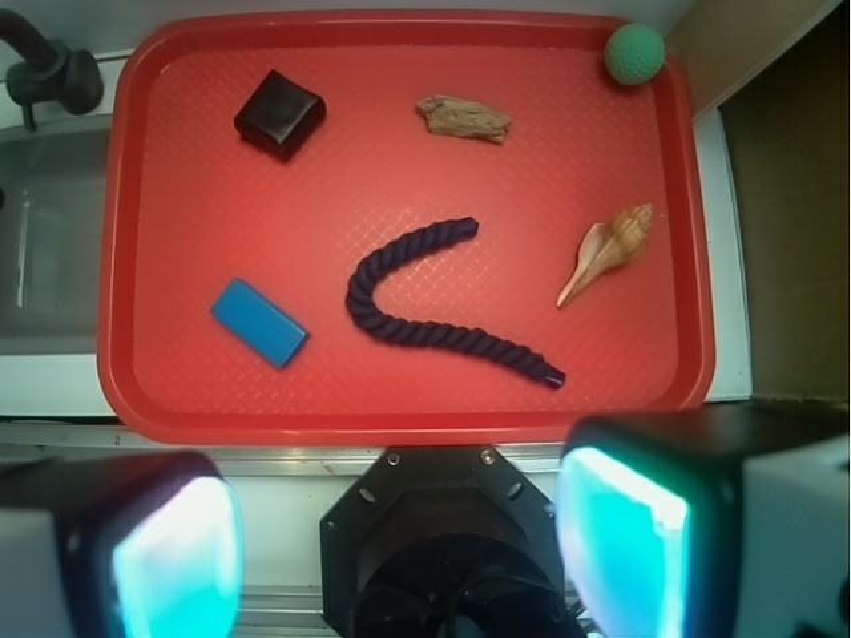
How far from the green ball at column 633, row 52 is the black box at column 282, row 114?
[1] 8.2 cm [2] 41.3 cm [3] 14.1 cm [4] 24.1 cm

[4]

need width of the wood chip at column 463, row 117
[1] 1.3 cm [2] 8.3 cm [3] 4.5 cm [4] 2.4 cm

[4]

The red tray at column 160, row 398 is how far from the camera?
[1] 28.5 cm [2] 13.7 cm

[1]

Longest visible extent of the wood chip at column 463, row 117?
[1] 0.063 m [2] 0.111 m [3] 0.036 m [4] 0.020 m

[1]

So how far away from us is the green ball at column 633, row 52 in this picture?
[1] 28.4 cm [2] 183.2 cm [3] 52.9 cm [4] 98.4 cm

[1]

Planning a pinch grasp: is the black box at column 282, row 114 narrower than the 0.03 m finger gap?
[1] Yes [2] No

[2]

